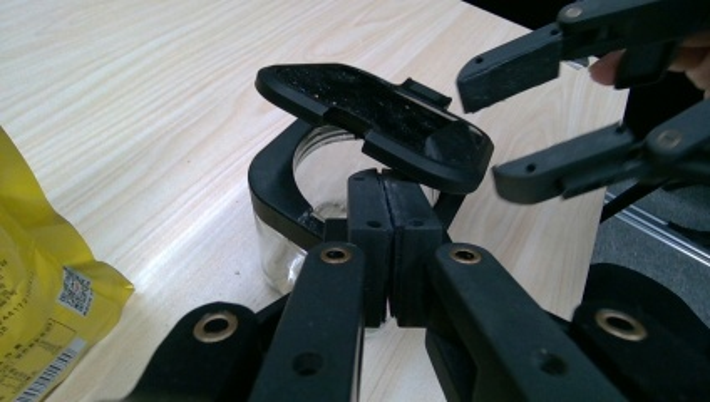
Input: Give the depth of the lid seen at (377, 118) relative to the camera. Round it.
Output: 11cm
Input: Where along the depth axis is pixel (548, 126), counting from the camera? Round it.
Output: 31cm
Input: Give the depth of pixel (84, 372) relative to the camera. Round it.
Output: 16cm
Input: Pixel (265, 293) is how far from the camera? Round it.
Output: 19cm
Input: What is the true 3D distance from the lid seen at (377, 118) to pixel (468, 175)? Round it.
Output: 3cm
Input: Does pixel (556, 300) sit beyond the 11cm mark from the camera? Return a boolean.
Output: true
